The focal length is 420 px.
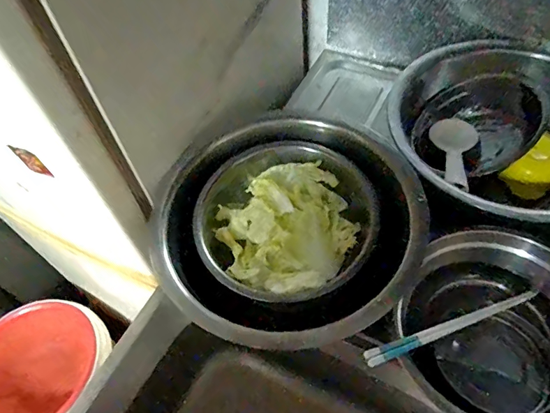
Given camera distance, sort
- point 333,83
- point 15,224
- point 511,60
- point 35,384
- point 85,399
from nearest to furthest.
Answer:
point 85,399, point 511,60, point 333,83, point 15,224, point 35,384

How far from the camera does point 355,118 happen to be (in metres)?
0.730

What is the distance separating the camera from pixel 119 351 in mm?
536

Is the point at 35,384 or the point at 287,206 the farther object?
the point at 35,384

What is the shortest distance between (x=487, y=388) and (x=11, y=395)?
1057 mm

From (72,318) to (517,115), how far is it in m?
1.071

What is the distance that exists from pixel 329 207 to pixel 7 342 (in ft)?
2.937

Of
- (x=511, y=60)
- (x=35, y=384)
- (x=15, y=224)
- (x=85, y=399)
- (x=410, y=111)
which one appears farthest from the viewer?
(x=35, y=384)

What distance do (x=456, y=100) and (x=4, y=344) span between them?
111.0cm

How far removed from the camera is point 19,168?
3.015ft

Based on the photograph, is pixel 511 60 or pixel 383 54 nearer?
pixel 511 60

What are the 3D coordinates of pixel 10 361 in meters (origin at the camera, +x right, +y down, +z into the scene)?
(-0.634, 0.370, 1.016)

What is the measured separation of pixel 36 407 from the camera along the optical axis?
1031mm

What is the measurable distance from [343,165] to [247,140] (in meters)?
0.140

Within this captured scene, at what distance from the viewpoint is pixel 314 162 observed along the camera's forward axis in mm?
608

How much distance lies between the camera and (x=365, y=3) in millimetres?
748

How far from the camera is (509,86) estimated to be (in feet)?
2.049

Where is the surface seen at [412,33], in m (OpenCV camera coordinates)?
(0.241, -0.301, 0.741)

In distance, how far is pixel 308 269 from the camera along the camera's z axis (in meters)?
0.541

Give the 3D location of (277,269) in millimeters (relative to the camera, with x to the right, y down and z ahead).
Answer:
(3, 80, 537)

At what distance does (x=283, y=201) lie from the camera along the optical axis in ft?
1.869

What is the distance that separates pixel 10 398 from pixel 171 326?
0.746 meters

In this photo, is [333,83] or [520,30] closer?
[520,30]
